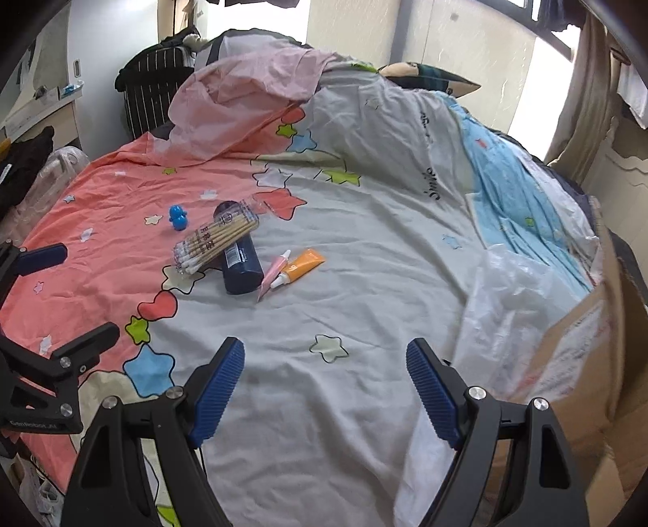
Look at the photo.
Which has the larger depth value, the surface at 317,82 or the surface at 355,323? Answer in a sentence.
Depth comparison of the surface at 317,82 and the surface at 355,323: the farther is the surface at 317,82.
which one closer to camera, the surface at 359,439 or the surface at 147,200? Answer in a sentence.
For the surface at 359,439 versus the surface at 147,200, closer to the camera is the surface at 359,439.
If you measured from the camera, how much farther would the surface at 188,182 be than the surface at 288,465 (mm)? Answer in a sentence.
Measured from the camera, the surface at 188,182 sits behind the surface at 288,465 by 216 mm.
What depth would a depth sensor at the camera report for the surface at 122,260 (mm)? Answer in a sentence.
From the lens, the surface at 122,260 is about 253 mm away.
Quick check: how far is the surface at 288,465 from the surface at 355,323 (mm)? Answer in a sentence.
The surface at 288,465 and the surface at 355,323 sit about 146 mm from each other.
The surface at 359,439 is how far from the surface at 317,82 (mm)? Answer in a sentence.
The straight-line distance between the surface at 317,82 and the surface at 359,439 is 595 mm.
Estimate the real-world distance between the surface at 147,200 and the surface at 188,182. (Unit: mm) Answer in a sentence.
As the crow flies, the surface at 147,200 to the surface at 188,182 is 82 mm.
